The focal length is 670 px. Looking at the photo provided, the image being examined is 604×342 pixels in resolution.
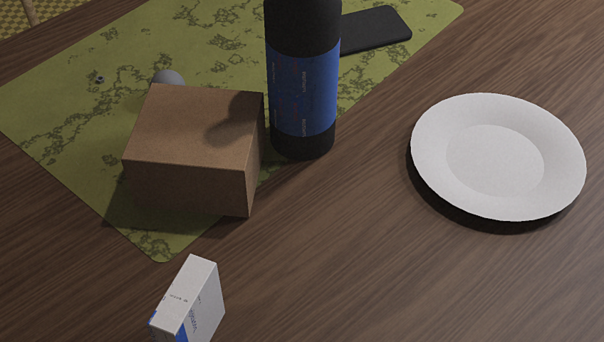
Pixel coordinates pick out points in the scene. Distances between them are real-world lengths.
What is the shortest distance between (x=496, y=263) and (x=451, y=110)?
8.15 inches

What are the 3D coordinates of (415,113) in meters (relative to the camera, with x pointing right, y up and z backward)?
(0.138, 0.070, -0.807)

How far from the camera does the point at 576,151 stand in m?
0.746

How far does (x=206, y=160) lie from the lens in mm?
654

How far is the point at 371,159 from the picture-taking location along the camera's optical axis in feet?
2.489

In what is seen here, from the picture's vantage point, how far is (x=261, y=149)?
74.7 centimetres

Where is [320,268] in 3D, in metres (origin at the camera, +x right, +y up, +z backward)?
(0.018, -0.097, -0.665)

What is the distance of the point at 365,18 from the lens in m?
0.915

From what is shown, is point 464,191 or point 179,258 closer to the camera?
point 179,258

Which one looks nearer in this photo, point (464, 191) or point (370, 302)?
point (370, 302)

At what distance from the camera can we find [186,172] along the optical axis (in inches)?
25.93

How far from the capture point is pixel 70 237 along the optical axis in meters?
0.689

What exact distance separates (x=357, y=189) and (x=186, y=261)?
0.235 meters

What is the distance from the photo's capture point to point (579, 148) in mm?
747

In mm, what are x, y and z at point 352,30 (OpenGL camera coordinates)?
(68, 190, -898)

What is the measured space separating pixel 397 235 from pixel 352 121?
6.71 inches

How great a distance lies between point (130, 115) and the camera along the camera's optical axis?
0.804 meters

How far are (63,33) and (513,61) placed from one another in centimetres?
60.5

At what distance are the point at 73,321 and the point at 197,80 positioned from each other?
1.140 feet

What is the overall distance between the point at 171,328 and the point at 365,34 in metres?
0.514
